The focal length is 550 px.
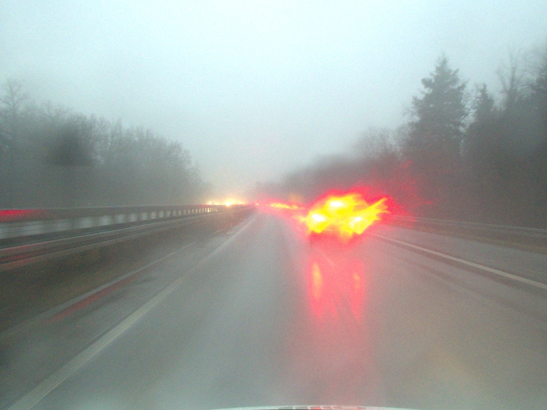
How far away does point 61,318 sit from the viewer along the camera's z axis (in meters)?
7.36

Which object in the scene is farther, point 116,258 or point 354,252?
point 354,252

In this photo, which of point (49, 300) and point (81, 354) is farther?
point (49, 300)

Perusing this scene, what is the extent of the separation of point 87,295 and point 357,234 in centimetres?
1078

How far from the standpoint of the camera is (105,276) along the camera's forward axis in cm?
1058

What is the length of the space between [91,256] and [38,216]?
3.93m

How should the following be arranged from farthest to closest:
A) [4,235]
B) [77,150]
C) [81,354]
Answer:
[77,150] > [4,235] > [81,354]

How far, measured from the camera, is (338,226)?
708 inches

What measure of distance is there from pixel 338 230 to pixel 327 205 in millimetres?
843

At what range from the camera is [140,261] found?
1267 cm

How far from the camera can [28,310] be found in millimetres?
6798

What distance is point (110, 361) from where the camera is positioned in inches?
224

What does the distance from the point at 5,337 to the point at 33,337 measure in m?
0.41

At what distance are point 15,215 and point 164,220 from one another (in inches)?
494

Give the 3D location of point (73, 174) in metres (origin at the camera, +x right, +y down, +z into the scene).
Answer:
(-3.98, -0.57, 11.15)

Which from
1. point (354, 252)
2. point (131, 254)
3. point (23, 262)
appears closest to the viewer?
point (23, 262)

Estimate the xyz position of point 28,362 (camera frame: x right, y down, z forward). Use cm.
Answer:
(-250, 154, 576)

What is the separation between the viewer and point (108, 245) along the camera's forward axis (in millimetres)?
12385

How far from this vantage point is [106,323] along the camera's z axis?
7.19 meters

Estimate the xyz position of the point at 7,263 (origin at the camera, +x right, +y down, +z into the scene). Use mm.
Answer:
(-3655, 765, 7739)

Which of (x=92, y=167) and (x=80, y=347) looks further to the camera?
(x=92, y=167)

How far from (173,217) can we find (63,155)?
11193 millimetres

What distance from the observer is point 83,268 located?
11.5 metres
